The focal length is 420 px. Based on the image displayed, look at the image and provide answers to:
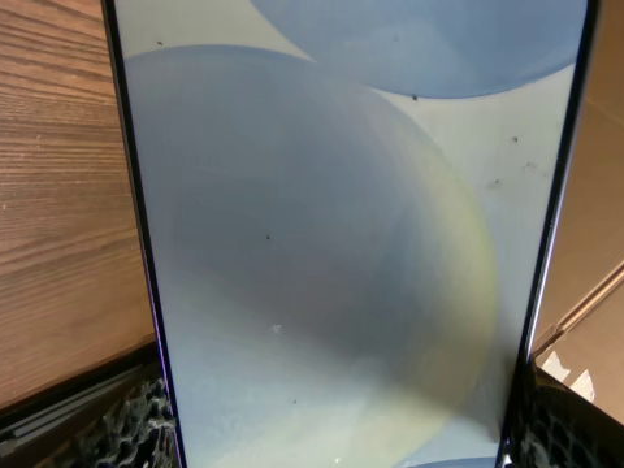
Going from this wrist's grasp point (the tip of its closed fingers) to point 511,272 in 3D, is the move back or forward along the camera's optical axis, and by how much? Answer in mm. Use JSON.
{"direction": "back", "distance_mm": 19}

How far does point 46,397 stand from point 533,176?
492 millimetres

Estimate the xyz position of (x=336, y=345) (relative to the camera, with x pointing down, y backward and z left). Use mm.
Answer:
(22, -85, -5)

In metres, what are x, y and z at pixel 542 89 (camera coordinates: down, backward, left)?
(-0.024, -0.066, -0.038)

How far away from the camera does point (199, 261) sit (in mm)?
80

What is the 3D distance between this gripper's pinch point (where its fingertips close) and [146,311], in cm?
42.0

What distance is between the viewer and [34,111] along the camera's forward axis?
0.802 feet

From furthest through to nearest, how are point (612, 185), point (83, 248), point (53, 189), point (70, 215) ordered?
point (612, 185), point (83, 248), point (70, 215), point (53, 189)

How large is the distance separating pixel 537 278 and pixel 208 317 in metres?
0.064

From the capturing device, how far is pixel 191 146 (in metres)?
0.073

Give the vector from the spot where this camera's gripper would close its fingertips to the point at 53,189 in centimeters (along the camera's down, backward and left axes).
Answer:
(-6.3, -19.2, 17.3)

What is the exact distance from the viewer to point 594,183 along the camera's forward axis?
76.3cm

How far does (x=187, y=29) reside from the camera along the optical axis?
2.60 inches

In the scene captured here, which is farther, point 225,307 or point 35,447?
point 225,307

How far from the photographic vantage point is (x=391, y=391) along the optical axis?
0.087 m

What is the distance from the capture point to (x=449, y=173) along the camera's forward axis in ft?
0.232

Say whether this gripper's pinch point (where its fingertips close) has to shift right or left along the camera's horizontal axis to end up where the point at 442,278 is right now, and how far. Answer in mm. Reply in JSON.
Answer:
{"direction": "right", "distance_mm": 17}

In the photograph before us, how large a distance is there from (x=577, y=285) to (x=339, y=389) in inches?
35.31

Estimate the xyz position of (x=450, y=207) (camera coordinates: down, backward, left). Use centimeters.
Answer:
(-0.5, -7.2, -2.4)

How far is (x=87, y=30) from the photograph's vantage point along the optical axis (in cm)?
23.5

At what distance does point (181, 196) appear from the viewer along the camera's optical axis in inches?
2.98

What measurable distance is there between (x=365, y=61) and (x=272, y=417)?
0.242 feet

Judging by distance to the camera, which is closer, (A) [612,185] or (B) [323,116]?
(B) [323,116]

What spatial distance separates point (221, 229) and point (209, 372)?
32mm

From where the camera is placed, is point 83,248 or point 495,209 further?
point 83,248

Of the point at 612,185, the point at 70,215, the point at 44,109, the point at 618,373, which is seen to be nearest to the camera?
the point at 44,109
